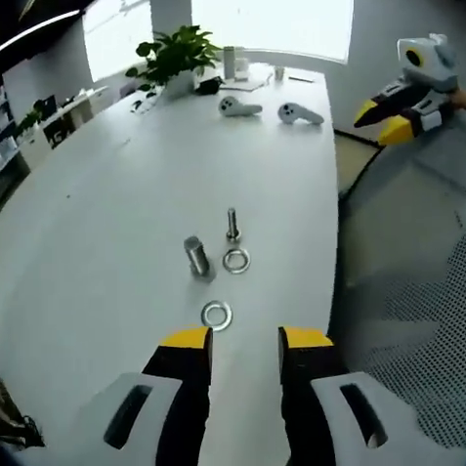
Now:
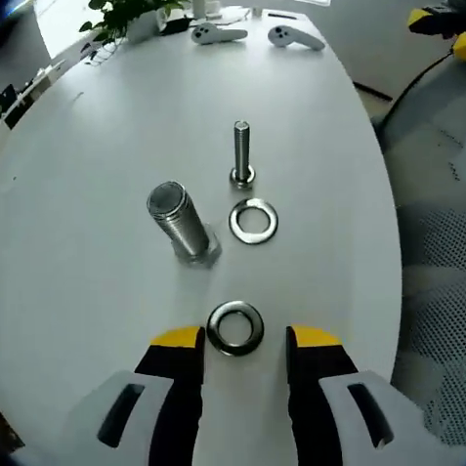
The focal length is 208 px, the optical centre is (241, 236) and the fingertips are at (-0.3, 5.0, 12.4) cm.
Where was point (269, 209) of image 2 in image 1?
[247, 255]
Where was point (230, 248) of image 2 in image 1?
[221, 273]
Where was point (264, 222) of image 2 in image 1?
[243, 262]
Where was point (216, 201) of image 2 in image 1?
[216, 244]
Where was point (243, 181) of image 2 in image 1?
[234, 237]
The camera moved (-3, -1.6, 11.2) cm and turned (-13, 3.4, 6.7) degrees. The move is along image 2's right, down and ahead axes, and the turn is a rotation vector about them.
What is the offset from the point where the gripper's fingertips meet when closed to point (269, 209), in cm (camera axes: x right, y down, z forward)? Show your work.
Match in image 1: (247, 255)
Lens distortion: small
Without the rotation = (247, 255) rotated by (13, -3.4, -6.7) degrees = (234, 208)
Parallax in x = 234 - 269 = -35 px
Pixels from centre = 234 - 241 = -7 px
Depth = (focal length * move right - pixels from centre * move ahead) / parallax = (208 * (-3) - (-7) * 11.2) / (-35) = (-624 - (-78.4)) / (-35) = -545.6 / (-35) = 15.6 cm
Right of the camera = (x - centre x) * depth / focal length = (269 - 241) * 15.6 / 208 = 2.1 cm
Down from the camera = (y - centre y) * depth / focal length = (209 - 236) * 15.6 / 208 = -2.0 cm
From the fingertips = (right, down, depth) - fingertips = (2.1, -2.0, 15.6) - (-0.3, 5.0, 12.4) = (2.4, -7.0, 3.2) cm
Would closing now pinch that exact spot? no
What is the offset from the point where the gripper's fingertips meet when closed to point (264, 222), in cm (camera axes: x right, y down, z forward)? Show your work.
Match in image 1: (243, 262)
Lens distortion: small
Without the rotation = (243, 262) rotated by (13, -3.4, -6.7) degrees = (231, 215)
Parallax in x = 231 - 264 = -33 px
Pixels from centre = 231 - 241 = -10 px
Depth = (focal length * move right - pixels from centre * move ahead) / parallax = (208 * (-3) - (-10) * 11.2) / (-33) = (-624 - (-112)) / (-33) = -512 / (-33) = 15.5 cm
Right of the camera = (x - centre x) * depth / focal length = (264 - 241) * 15.5 / 208 = 1.7 cm
Down from the camera = (y - centre y) * depth / focal length = (222 - 236) * 15.5 / 208 = -1.0 cm
From the fingertips = (right, down, depth) - fingertips = (1.7, -1.0, 15.5) - (-0.3, 5.0, 12.4) = (2.0, -6.0, 3.1) cm
Would closing now pinch that exact spot? no
